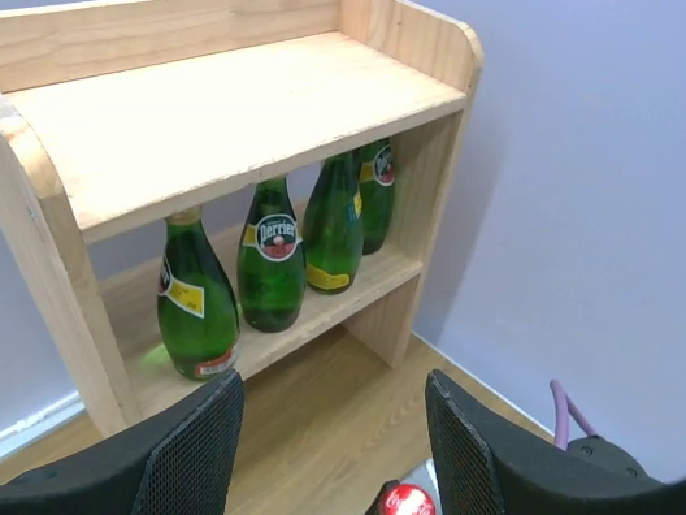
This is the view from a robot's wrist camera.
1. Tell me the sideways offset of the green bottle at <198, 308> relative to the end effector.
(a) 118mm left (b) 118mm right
a
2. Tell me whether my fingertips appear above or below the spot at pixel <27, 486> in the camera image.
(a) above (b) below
a
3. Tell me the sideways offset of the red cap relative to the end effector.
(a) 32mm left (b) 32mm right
b
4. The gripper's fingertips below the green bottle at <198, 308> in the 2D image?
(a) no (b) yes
b
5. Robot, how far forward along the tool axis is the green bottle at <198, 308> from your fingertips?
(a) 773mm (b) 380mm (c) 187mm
c
